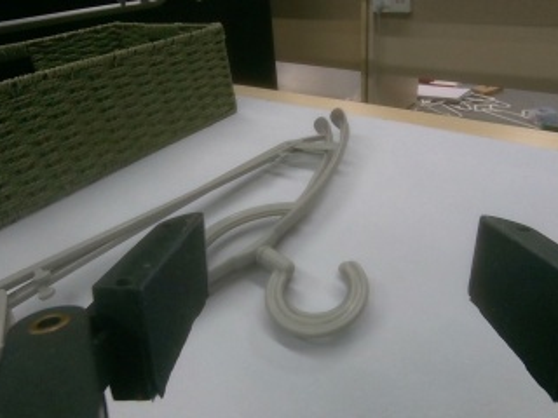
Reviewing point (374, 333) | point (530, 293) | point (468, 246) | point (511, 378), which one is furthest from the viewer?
point (468, 246)

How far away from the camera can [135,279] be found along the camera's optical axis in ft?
0.233

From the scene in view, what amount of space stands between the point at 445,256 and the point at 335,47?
174.5cm

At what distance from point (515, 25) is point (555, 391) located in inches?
67.08

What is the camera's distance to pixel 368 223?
30.8 centimetres

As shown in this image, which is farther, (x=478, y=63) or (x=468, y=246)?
(x=478, y=63)

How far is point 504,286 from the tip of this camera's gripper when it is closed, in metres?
0.047

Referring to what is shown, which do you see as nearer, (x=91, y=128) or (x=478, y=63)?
(x=91, y=128)

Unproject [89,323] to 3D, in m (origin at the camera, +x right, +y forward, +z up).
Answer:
(-0.033, 0.068, -0.020)

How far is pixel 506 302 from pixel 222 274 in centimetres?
21.3

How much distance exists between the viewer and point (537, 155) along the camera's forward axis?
0.362 m

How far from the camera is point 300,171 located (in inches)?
15.45

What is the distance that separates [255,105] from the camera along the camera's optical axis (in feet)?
1.874

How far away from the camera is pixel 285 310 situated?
239 millimetres

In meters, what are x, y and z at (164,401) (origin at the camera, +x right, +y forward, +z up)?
(-0.061, 0.207, -0.103)

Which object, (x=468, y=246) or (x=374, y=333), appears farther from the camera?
(x=468, y=246)

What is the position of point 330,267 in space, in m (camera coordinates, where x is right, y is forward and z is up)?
(0.038, 0.273, -0.042)

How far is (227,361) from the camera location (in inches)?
8.72

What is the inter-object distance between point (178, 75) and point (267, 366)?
0.380 metres

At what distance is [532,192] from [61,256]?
0.385 metres

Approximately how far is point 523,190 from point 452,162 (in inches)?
2.88

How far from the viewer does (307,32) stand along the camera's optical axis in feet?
6.026

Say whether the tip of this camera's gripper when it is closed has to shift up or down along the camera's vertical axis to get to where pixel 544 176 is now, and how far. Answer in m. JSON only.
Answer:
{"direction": "up", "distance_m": 0.036}

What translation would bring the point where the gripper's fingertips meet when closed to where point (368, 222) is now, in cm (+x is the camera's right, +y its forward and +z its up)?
(5.8, 19.8, -0.4)

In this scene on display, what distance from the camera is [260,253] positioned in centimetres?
28.3

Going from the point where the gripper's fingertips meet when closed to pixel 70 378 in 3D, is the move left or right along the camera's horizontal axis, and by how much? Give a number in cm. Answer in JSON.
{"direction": "left", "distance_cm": 4.4}

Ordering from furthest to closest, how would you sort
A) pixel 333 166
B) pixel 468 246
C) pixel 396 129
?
pixel 396 129 → pixel 333 166 → pixel 468 246
